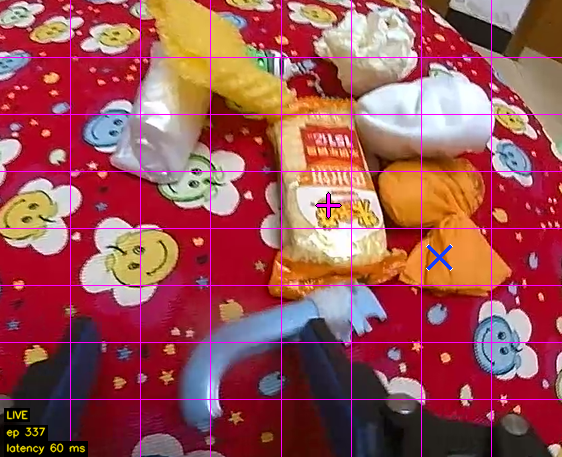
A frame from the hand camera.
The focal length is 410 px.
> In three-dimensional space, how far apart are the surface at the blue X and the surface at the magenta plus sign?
5.1 centimetres
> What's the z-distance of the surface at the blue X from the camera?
15.6 centimetres
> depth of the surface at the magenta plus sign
14.9 centimetres
